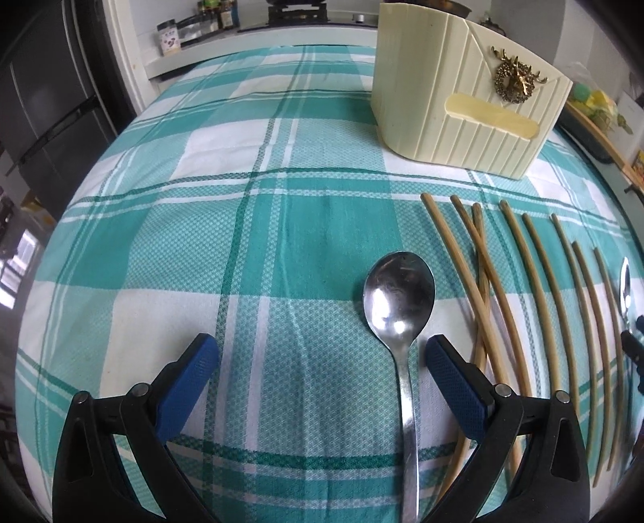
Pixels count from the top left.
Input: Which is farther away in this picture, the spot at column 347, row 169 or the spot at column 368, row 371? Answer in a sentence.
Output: Comparing how far the spot at column 347, row 169 and the spot at column 368, row 371 are from the camera, the farther is the spot at column 347, row 169.
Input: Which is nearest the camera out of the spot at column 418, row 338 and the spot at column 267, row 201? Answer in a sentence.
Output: In the comparison between the spot at column 418, row 338 and the spot at column 267, row 201, the closer to the camera is the spot at column 418, row 338.
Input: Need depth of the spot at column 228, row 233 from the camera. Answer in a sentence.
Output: The spot at column 228, row 233 has a depth from the camera of 13.8 centimeters.
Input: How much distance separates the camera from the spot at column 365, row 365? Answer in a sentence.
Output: Measured from the camera, the spot at column 365, row 365 is 10.2 centimeters away.
